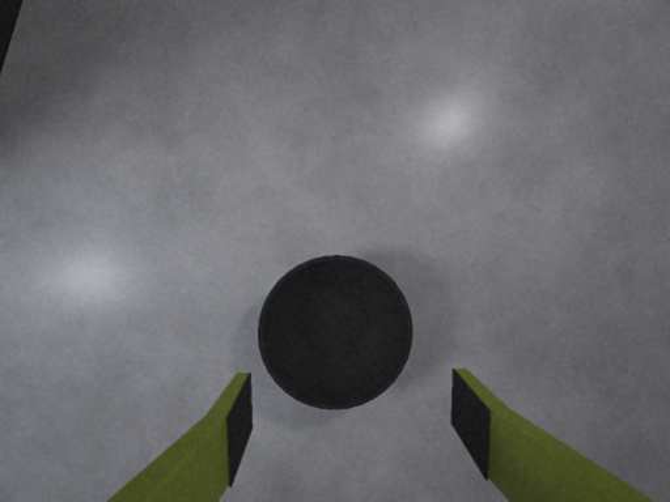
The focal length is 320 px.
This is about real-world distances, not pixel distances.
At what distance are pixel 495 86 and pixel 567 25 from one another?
0.253ft

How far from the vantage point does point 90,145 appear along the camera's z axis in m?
0.234

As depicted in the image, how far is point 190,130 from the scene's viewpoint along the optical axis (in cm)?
23.8

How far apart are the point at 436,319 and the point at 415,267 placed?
0.147ft

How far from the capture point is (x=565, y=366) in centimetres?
25.5

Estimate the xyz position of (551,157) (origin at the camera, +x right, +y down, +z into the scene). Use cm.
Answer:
(17.3, -7.5, 25.2)

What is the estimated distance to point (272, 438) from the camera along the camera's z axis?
9.59 inches

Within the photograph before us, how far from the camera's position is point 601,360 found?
0.256m

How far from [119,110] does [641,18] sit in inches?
16.39

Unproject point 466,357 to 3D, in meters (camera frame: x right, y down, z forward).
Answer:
(0.104, 0.085, 0.250)

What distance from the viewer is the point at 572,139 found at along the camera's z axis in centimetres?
25.3

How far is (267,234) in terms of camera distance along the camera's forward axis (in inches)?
9.51

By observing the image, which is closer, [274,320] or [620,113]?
[274,320]

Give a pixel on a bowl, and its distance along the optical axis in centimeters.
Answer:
(335, 332), 24.1 centimeters

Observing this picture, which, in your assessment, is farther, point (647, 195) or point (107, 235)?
point (647, 195)

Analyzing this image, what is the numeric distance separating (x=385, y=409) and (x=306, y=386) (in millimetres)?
71

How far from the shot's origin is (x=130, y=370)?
238 mm
